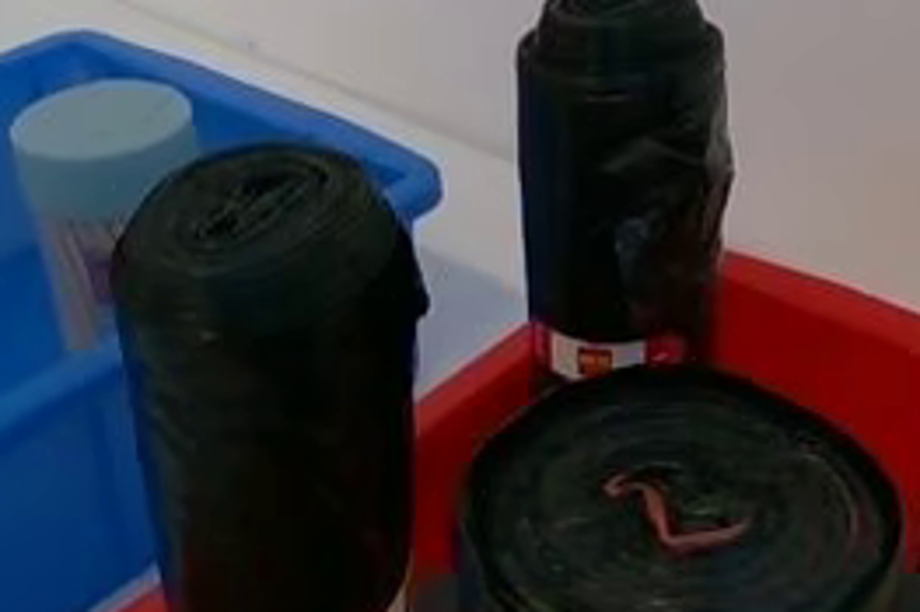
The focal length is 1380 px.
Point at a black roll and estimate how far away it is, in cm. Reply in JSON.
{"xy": [264, 271], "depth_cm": 17.8}
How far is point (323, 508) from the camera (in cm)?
19.6
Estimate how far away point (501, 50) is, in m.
0.528
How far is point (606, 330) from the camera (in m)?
0.275
